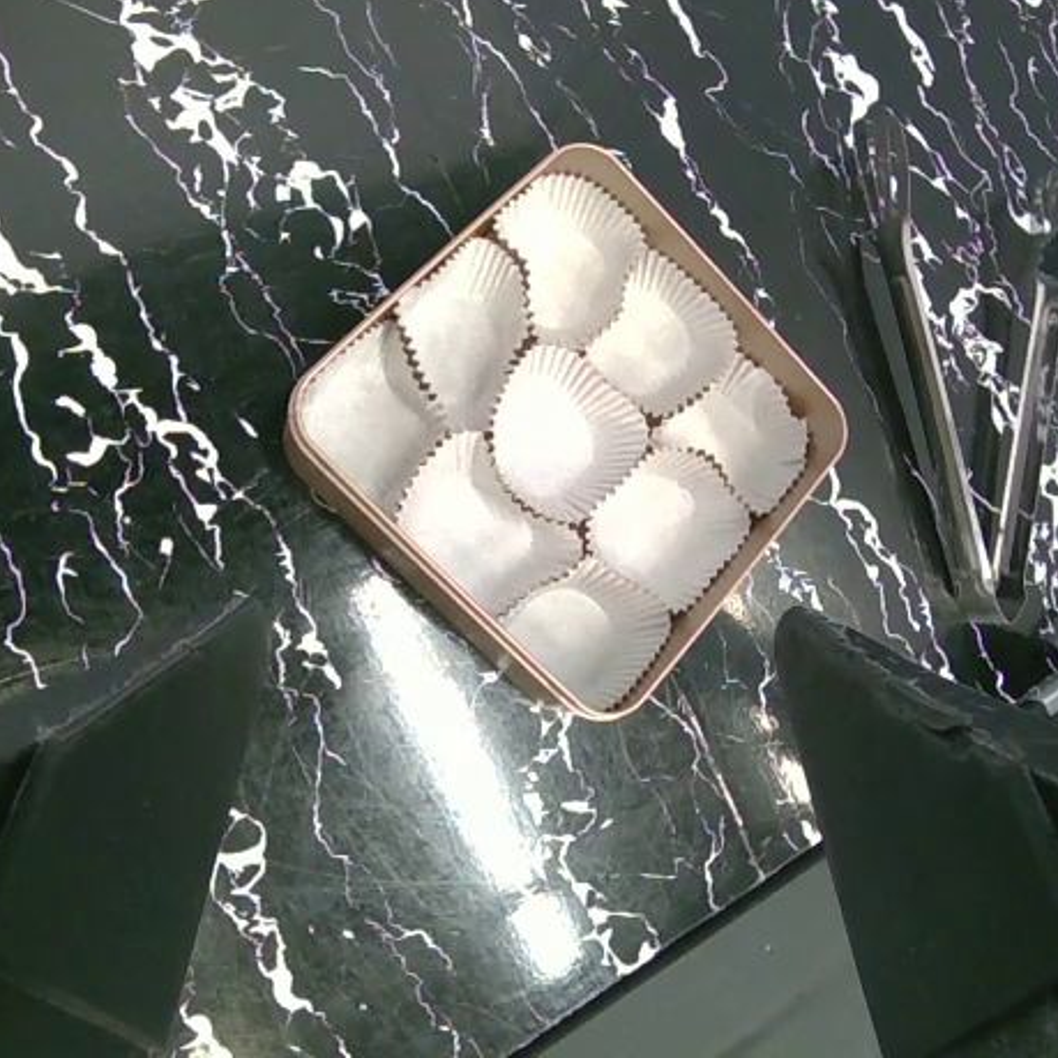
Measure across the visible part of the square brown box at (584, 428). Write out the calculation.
Physical span ≈ 19.5 cm
Edge pixels: (422, 591), (729, 285)
Apparent span = √((729 − 422)² + (591 − 285)²) = 433 px
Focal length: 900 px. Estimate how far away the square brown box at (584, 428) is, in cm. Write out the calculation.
Distance from the camera = focal length × physical span ÷ apparent span = 900 × 19.5 ÷ 433 = 40.5 cm
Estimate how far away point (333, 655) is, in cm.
38.0
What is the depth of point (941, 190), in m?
0.51
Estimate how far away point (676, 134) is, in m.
0.46
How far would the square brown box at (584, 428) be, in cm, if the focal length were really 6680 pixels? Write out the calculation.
Distance from the camera = focal length × physical span ÷ apparent span = 6680 × 19.5 ÷ 433 = 300.8 cm
